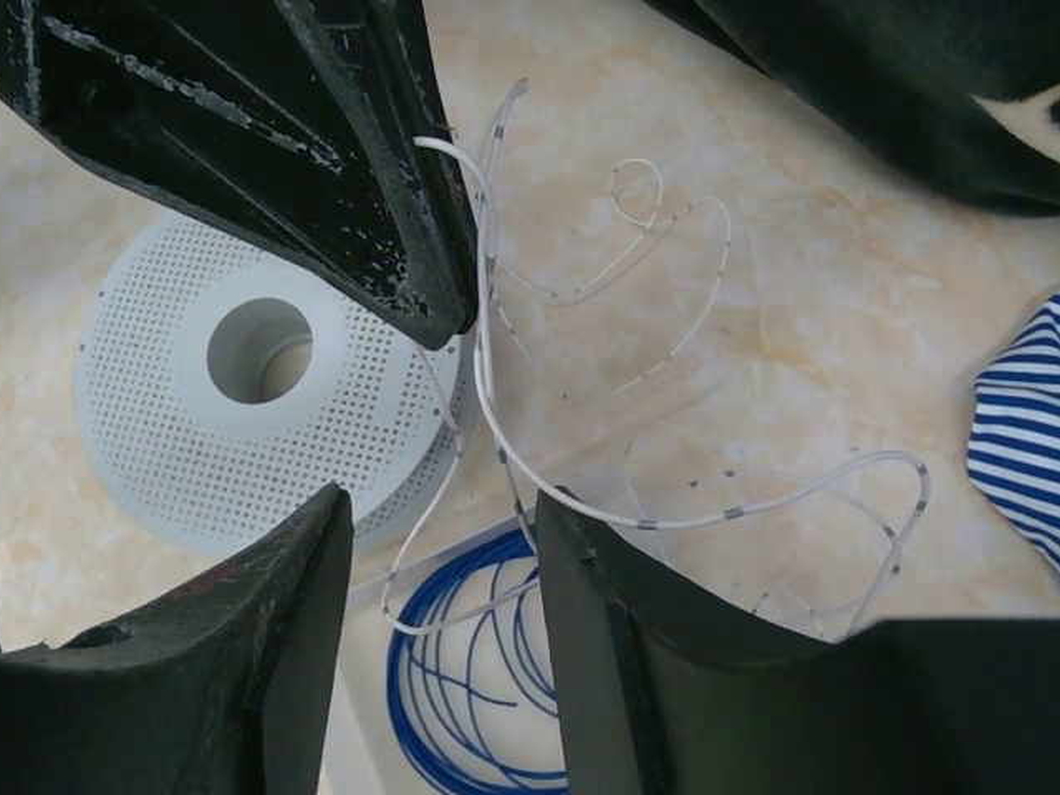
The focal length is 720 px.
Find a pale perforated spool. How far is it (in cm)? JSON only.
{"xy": [209, 462], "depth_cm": 33.6}
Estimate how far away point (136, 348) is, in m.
0.359
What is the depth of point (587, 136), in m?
0.425
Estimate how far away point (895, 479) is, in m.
0.350
